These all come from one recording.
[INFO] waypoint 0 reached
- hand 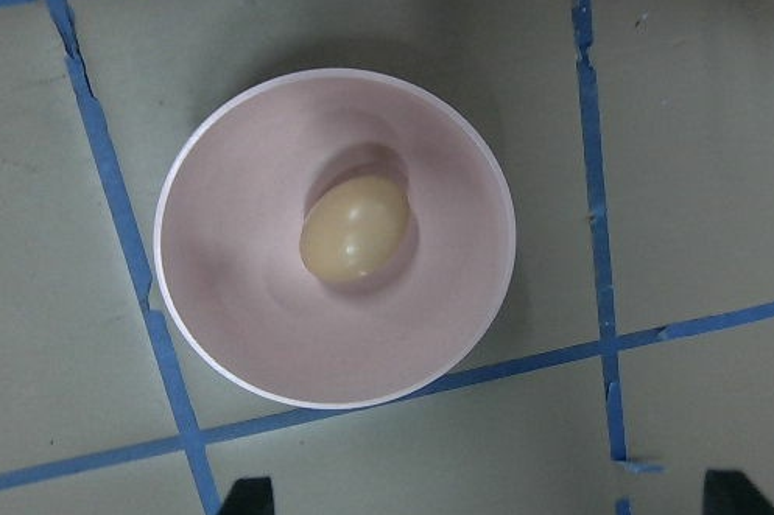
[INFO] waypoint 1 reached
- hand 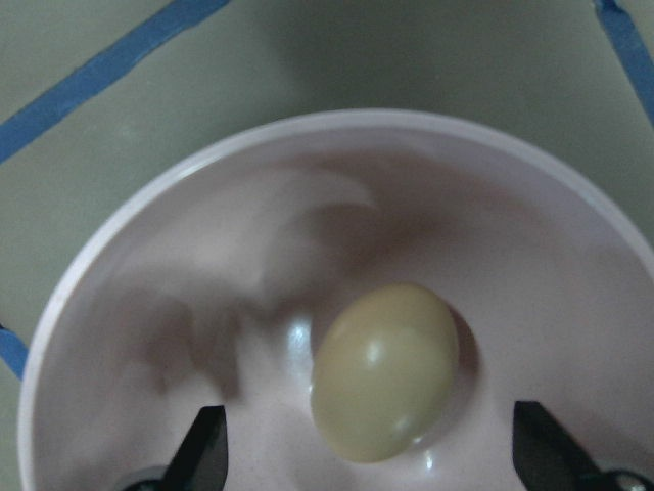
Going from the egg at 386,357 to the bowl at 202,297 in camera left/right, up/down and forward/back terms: 5.6 centimetres left, 1.6 centimetres up and 1.4 centimetres forward.
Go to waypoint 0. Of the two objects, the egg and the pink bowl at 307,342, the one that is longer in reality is the pink bowl.
